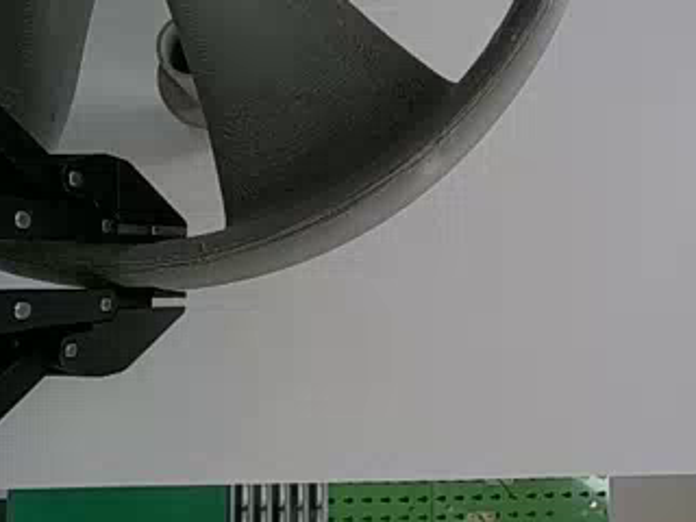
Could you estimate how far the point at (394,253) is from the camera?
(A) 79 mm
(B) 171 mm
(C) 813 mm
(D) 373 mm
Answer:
D
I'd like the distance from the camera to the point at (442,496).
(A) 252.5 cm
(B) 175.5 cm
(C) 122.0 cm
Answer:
C
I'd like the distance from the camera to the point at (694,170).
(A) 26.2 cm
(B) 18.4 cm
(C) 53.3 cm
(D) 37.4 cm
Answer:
D
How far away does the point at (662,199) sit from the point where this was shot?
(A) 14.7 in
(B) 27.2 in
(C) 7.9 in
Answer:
A
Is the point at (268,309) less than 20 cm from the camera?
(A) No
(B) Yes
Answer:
A
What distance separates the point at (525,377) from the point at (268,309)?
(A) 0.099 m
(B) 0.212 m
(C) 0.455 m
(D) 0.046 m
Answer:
B
